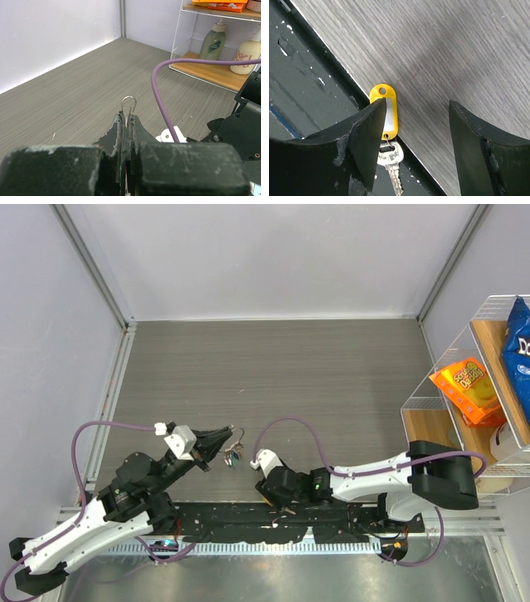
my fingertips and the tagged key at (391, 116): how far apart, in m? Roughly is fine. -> 0.02 meters away.
